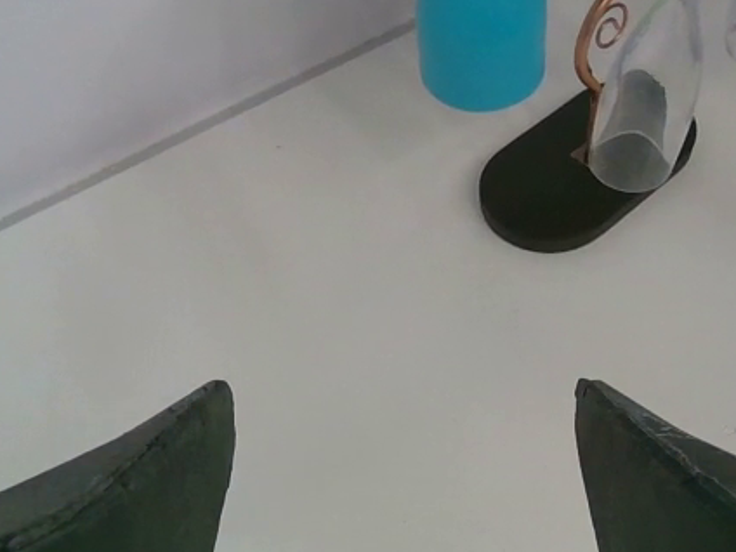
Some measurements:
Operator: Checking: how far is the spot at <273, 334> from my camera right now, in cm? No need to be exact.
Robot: 56 cm
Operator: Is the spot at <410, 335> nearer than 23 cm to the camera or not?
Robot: no
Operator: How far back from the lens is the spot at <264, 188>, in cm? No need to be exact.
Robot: 66 cm
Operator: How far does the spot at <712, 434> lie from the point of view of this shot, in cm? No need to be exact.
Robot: 45 cm
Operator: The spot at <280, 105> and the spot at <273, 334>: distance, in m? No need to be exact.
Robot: 0.28 m
